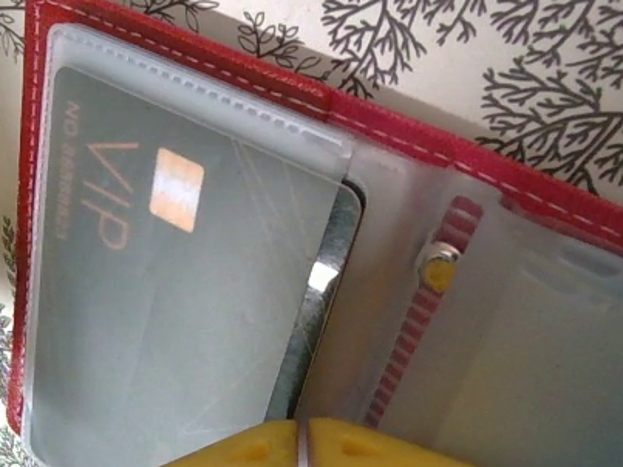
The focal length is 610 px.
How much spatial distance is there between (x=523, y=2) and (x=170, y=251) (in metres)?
0.061

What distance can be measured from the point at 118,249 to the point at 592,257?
0.072m

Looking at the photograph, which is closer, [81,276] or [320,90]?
[320,90]

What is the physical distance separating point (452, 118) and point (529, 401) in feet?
0.123

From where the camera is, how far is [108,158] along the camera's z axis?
95 millimetres

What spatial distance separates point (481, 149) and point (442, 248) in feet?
0.044

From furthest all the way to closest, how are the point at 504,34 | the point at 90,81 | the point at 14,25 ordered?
the point at 14,25 → the point at 90,81 → the point at 504,34

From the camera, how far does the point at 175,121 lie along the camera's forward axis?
0.087 meters

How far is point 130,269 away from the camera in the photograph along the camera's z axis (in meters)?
0.101

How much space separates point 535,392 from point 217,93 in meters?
0.058

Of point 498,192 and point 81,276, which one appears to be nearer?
point 498,192

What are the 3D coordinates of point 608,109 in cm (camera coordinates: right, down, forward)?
(3.3, -1.4, 6.7)

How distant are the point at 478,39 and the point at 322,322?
0.043 meters

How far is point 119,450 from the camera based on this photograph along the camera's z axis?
0.117 m

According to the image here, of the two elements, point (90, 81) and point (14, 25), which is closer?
point (90, 81)

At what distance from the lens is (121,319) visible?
10.6cm

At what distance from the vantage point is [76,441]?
124 millimetres

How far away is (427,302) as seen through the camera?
8.2 cm

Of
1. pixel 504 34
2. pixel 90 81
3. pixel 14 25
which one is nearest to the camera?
pixel 504 34

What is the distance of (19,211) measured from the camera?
0.124 meters

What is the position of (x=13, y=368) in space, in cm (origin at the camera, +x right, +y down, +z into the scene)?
(-7.2, 3.3, 14.4)

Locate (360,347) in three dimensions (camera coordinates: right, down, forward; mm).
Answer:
(7, 16, 88)

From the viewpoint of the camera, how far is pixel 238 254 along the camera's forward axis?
89mm
